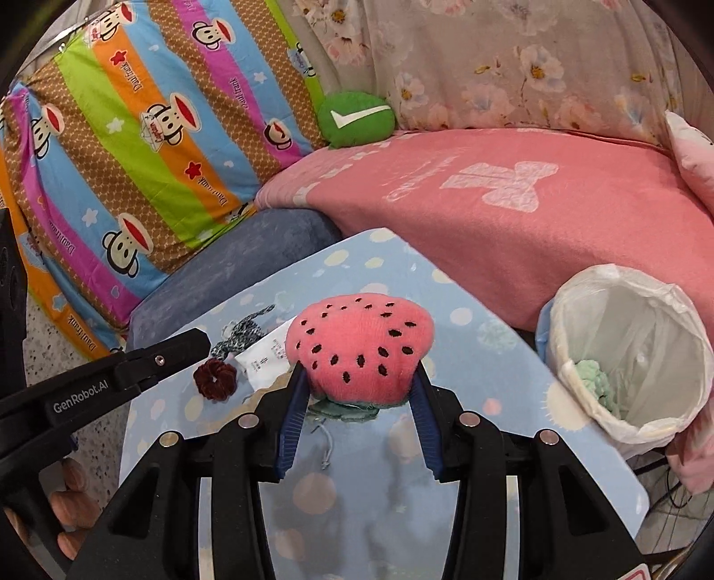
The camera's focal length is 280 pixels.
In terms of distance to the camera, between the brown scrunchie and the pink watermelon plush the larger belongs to the brown scrunchie.
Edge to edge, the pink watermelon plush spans 6 cm.
